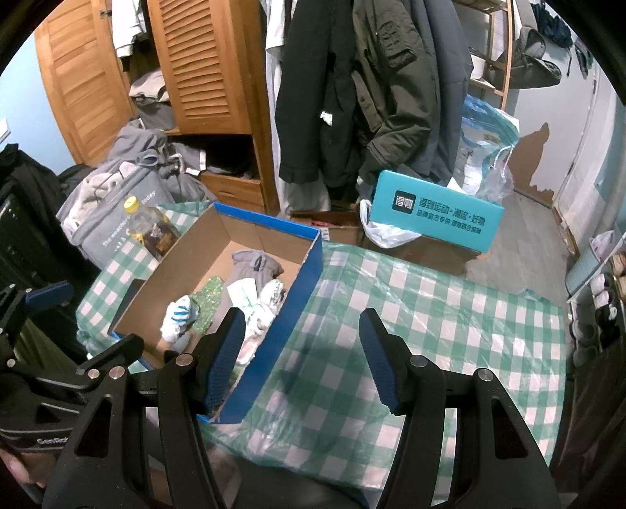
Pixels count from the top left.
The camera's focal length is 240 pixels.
> i need the depth for the green patterned sock at (207, 297)
Give it in cm. Use a full sentence.
The camera is separated from the green patterned sock at (207, 297) by 42.2 cm.
> Can you tell me whether the white-and-blue striped sock ball at (176, 317) or the spot at (471, 121) is closer to the camera? Use a full sentence.
Of the white-and-blue striped sock ball at (176, 317) and the spot at (471, 121), the shallower in depth is the white-and-blue striped sock ball at (176, 317).
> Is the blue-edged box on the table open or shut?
Open at the top
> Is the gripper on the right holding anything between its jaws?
No, its jaws are spread apart with nothing between them.
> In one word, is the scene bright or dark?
Bright
